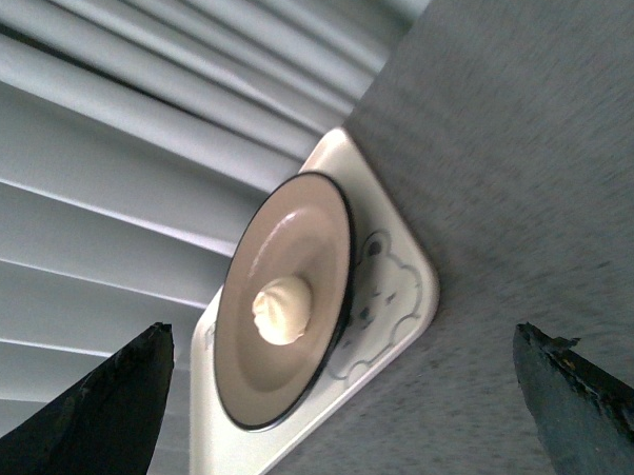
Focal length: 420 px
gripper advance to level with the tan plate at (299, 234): 0.266 m
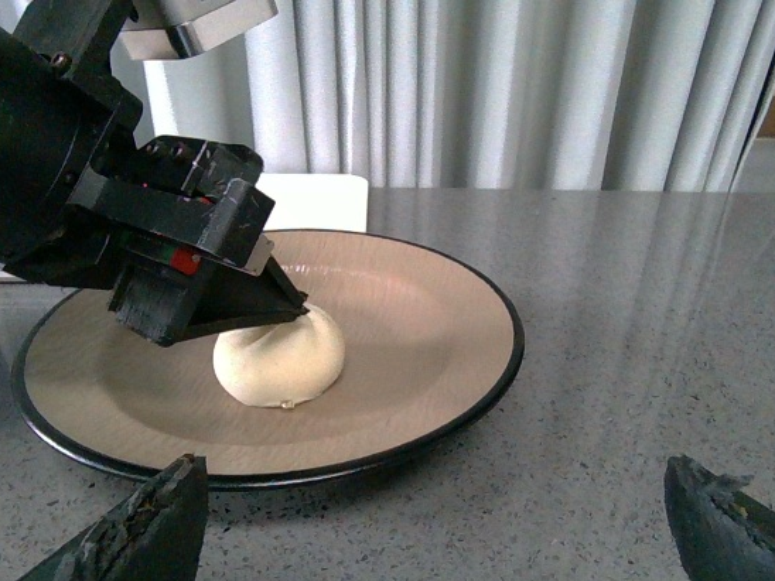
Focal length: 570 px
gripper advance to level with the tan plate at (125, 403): 0.120 m
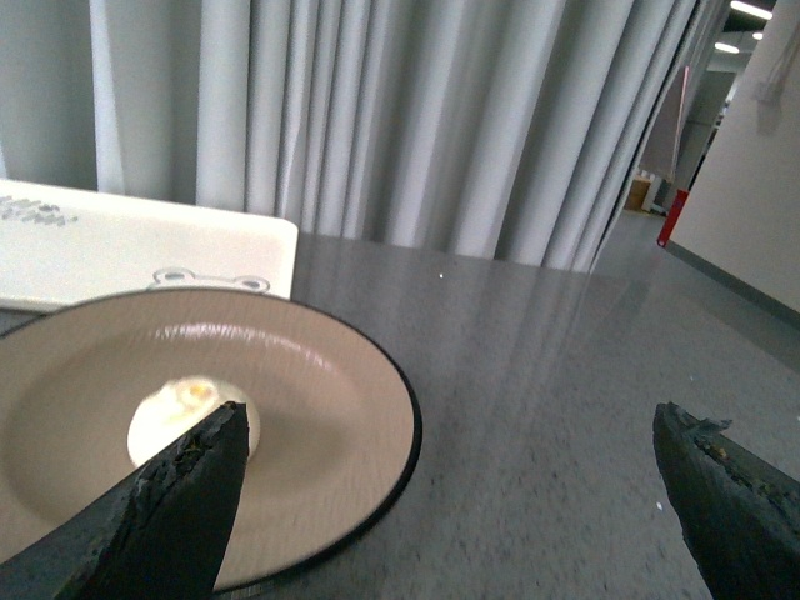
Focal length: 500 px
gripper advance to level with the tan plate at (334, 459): 0.102 m
